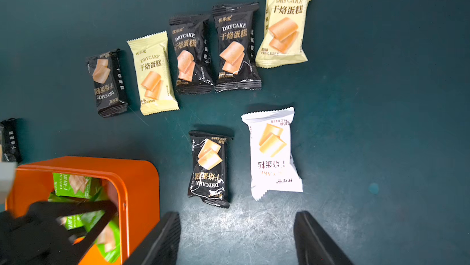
Operator: how much further forward from the gripper tips to the orange box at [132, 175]
Answer in mm.
Robot: Approx. 108mm.
Operator: Approach-axis distance from fingertips to the black packet at [233, 17], please. Answer in mm.
Robot: Estimated 176mm.
Operator: How much more forward travel do the fingers need to be level with the yellow packet at [149, 48]? Answer in mm.
Robot: Close to 193mm.
Operator: Measured only along the gripper's pointing direction, how far away from the fingertips is the white cookie packet at [275, 174]? Answer in mm.
Robot: 96mm or so.
Operator: Gripper needs to face the black packet at [233, 17]. What's the shift across and up/down? Answer in mm.
Robot: 4mm right and 85mm up in the gripper's own frame.
Operator: Lining up with the yellow packet at [149, 48] — what's the left/right and up/down move for the gripper? Answer in mm.
Robot: 102mm left and 52mm up, then it's aligned.
Operator: Is the white cookie packet at [275, 174] right of the gripper or left of it?
Robot: Right, I think.
Operator: Is the gripper to the left of the orange box in the image?
Robot: No
